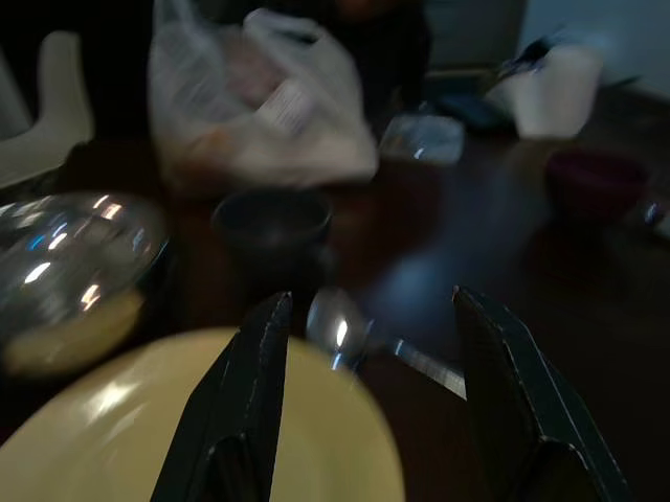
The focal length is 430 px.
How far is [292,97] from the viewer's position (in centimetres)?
50.1

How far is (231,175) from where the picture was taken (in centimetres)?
49.3

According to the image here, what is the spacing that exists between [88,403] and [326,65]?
43.1 cm

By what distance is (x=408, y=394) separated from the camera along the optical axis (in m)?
0.286

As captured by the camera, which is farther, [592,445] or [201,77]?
[201,77]

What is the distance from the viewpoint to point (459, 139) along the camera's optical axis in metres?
0.654

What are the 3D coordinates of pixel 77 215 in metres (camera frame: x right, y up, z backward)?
(-0.214, 0.028, -0.352)

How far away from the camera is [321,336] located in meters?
0.315

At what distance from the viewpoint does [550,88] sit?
629 millimetres

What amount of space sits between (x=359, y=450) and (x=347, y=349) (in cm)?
7.3

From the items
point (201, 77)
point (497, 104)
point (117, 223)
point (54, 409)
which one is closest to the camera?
point (54, 409)

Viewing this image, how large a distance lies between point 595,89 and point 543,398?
70.0 cm

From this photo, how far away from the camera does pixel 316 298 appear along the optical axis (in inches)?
13.61

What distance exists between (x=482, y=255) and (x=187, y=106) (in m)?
0.361

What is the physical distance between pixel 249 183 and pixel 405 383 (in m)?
0.306

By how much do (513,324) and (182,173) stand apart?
18.80 inches

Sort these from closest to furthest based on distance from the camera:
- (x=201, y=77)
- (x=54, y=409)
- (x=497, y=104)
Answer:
(x=54, y=409), (x=201, y=77), (x=497, y=104)

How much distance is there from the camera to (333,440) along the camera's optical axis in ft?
0.827

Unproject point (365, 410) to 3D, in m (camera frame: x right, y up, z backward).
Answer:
(0.017, -0.099, -0.264)

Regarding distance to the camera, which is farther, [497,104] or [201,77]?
[497,104]

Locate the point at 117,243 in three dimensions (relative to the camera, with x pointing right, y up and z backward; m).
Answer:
(-0.175, 0.006, -0.340)

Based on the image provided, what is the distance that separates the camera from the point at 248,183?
500 millimetres
